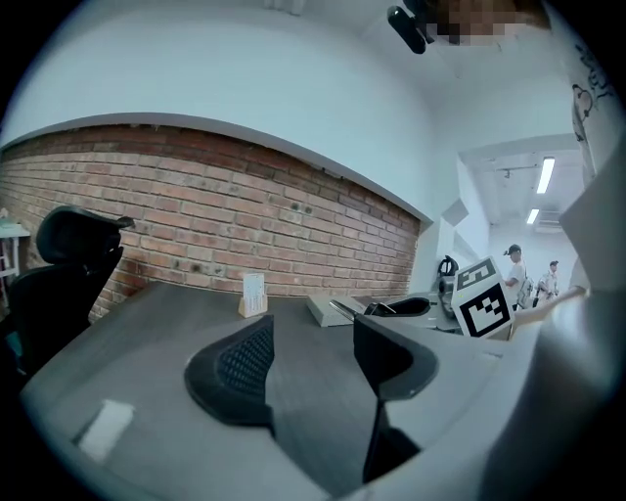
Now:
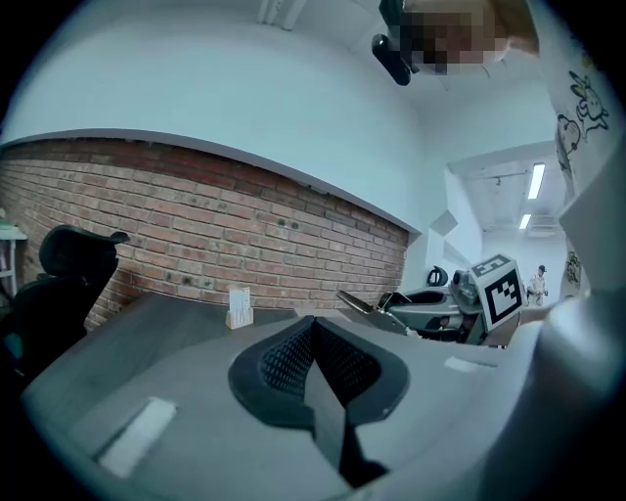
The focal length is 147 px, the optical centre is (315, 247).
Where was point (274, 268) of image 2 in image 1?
[287, 254]
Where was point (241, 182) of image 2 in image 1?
[252, 164]
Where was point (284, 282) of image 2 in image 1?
[297, 269]
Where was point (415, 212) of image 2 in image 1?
[426, 201]
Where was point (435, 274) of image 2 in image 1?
[446, 264]
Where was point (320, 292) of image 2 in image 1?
[333, 279]
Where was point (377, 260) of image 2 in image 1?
[389, 248]
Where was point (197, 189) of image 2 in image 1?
[206, 172]
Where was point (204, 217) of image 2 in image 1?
[215, 201]
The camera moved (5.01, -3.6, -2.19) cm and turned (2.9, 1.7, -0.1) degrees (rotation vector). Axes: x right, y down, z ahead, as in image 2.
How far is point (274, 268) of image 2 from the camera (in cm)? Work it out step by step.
Same point in image 1: (287, 254)
Lens distortion: small
Corrected for the turn = (287, 254) rotated by (-2.9, -1.7, 0.1) degrees = (282, 261)
Parallax in x = 282 − 274 = 8 px, too small to triangulate
Depth ≈ 70.6 cm
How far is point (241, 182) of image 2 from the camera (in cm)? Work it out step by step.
Same point in image 1: (252, 164)
Lens distortion: too large to triangulate
Depth ≈ 61.4 cm
